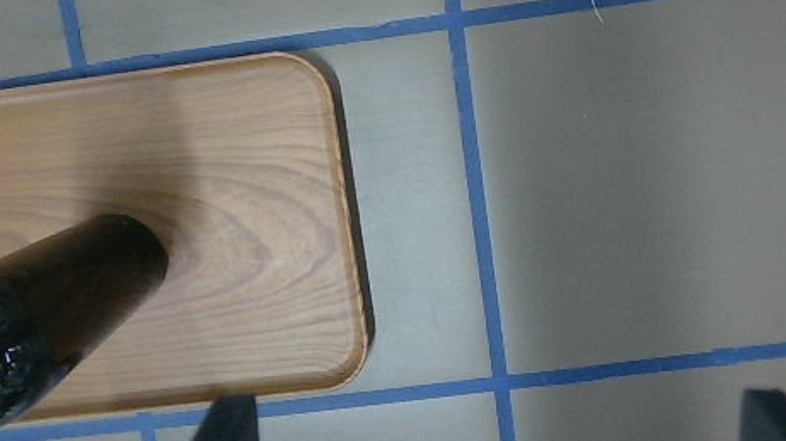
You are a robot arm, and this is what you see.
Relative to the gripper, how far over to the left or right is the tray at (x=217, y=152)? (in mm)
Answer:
152 mm left
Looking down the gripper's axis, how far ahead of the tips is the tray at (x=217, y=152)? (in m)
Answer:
approx. 0.352 m
